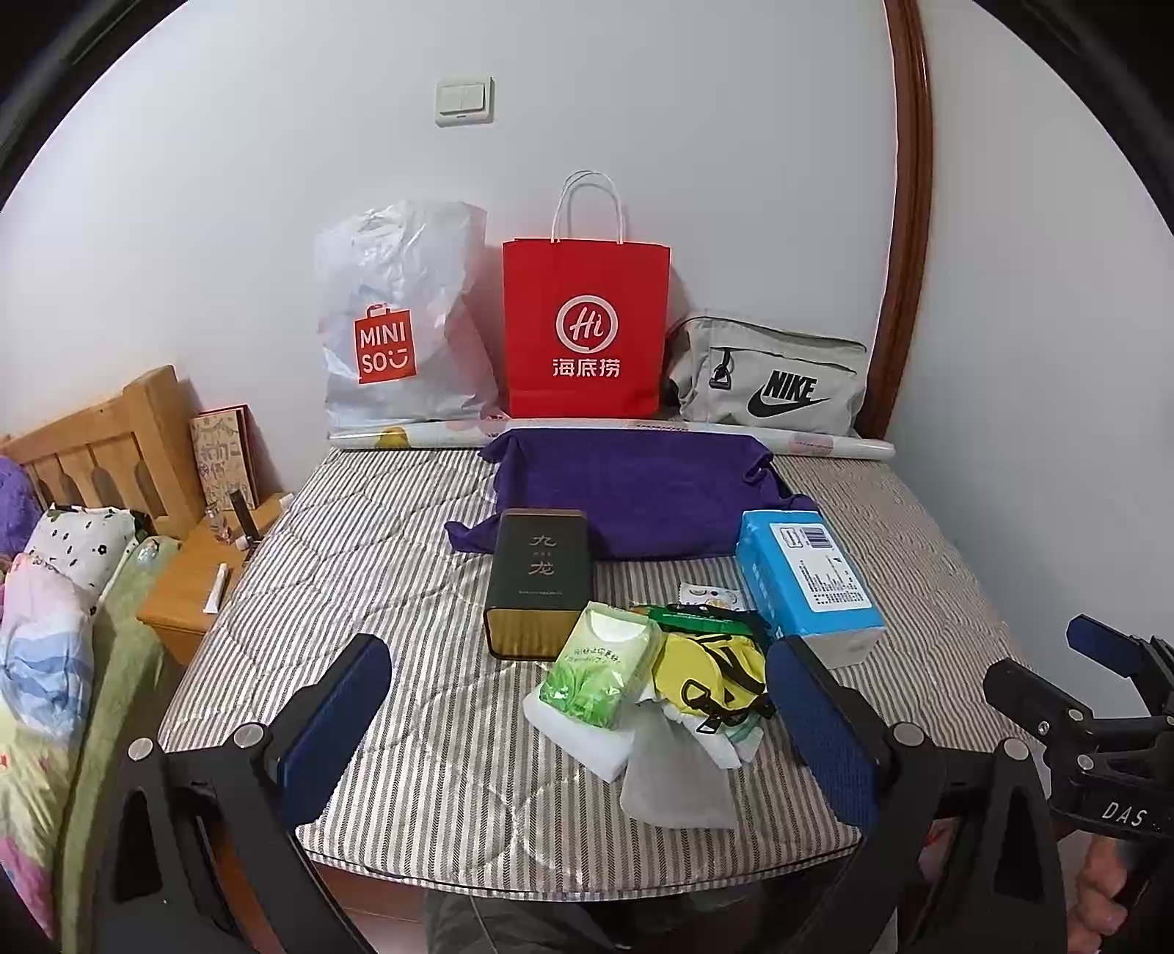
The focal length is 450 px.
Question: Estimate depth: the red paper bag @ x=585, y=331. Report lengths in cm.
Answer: 59.4 centimetres.

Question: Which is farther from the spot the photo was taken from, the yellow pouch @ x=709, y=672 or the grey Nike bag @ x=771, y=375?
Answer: The grey Nike bag.

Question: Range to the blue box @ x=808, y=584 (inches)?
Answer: 13.2 inches.

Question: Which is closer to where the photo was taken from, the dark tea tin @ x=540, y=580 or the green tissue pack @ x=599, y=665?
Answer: The green tissue pack.

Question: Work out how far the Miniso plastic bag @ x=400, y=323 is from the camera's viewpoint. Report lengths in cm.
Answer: 51.2 centimetres.

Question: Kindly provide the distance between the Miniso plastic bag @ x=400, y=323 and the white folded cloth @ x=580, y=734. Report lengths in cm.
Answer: 51.2 centimetres.

